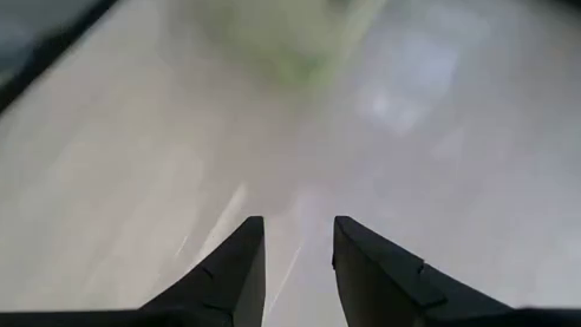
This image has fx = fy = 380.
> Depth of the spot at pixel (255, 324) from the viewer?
About 3.3 in
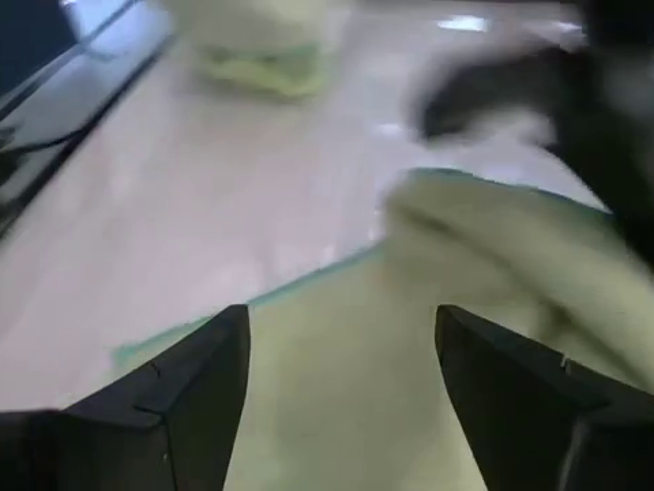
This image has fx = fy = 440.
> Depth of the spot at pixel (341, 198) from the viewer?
About 11.4 in
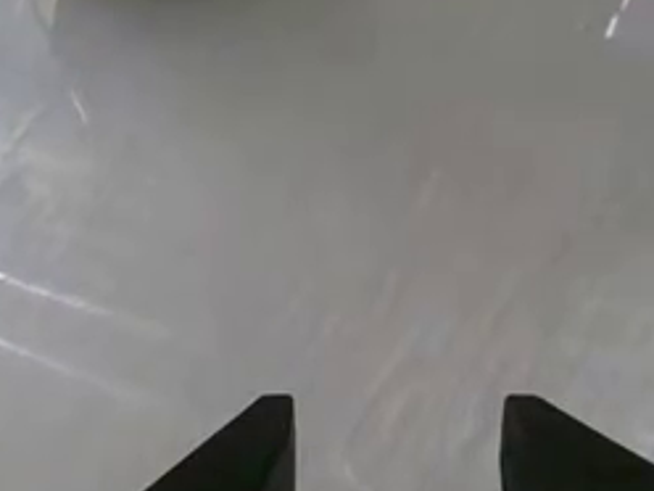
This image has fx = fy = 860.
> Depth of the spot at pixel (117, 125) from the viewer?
About 15.0 in
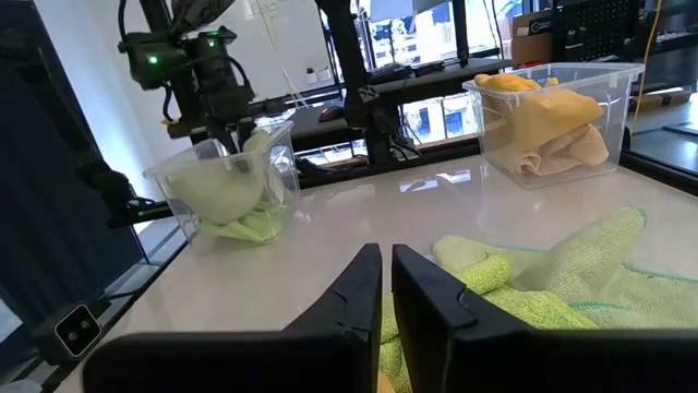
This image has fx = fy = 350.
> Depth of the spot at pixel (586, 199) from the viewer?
About 19.0 in
